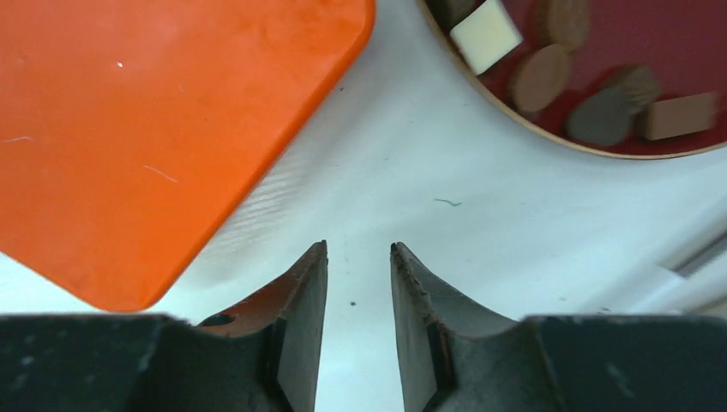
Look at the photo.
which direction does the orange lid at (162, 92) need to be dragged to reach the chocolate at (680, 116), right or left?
Right
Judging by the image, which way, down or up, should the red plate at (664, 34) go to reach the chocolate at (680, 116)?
Down
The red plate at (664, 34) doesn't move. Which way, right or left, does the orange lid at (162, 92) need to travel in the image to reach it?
Right
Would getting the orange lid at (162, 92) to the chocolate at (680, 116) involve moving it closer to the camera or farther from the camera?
Farther
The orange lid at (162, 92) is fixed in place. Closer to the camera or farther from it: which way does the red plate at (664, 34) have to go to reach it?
Closer
